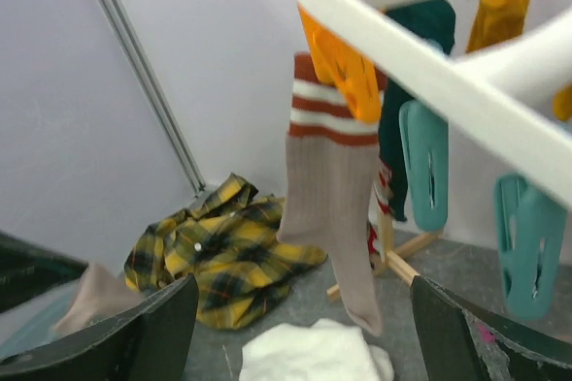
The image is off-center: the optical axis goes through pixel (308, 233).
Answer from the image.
hey, could you tell me where the orange clip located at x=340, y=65 is compared to the gripper's fingertips? i'd like x, y, z in m, with the camera's axes being x right, y down, z forward.
Answer:
(0.020, -0.116, 0.064)
Give me the position of the tan sock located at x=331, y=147, taking the gripper's closed fingertip point as the reference, in m along the camera axes (x right, y down, z forward).
Answer:
(0.019, -0.085, 0.138)
